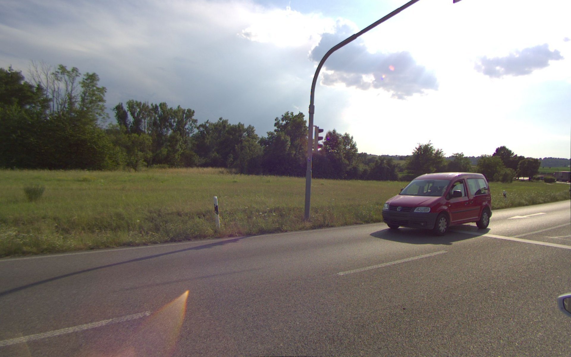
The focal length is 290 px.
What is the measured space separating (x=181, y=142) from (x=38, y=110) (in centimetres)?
2477

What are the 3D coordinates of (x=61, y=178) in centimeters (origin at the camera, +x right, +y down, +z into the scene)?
(-1128, -11, 1459)

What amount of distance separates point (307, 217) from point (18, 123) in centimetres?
4040

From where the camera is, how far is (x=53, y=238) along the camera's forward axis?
20.8 feet

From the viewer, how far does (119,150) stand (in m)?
45.6

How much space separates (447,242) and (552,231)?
14.8 feet

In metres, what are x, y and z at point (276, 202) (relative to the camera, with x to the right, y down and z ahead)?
(-0.44, 0.83, 11.70)

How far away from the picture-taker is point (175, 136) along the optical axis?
57.8 m

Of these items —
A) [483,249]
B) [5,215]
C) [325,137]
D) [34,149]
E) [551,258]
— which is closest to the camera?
[551,258]

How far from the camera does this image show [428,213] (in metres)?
8.60

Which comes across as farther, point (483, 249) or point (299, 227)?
point (299, 227)

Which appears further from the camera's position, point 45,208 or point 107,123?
point 107,123

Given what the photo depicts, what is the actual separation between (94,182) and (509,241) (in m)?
16.3

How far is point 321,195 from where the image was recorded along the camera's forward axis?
1490cm

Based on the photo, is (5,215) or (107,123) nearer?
(5,215)

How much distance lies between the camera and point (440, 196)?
352 inches

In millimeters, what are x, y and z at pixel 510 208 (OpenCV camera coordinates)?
(12441, 1490, 16383)

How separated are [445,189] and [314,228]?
5.25 metres

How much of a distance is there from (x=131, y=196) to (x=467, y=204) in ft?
36.4

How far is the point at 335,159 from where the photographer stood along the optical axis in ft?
199

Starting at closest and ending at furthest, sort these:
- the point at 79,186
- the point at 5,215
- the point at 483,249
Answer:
the point at 483,249
the point at 5,215
the point at 79,186

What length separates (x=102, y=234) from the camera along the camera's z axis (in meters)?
7.05

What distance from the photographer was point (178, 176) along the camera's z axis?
18708 millimetres
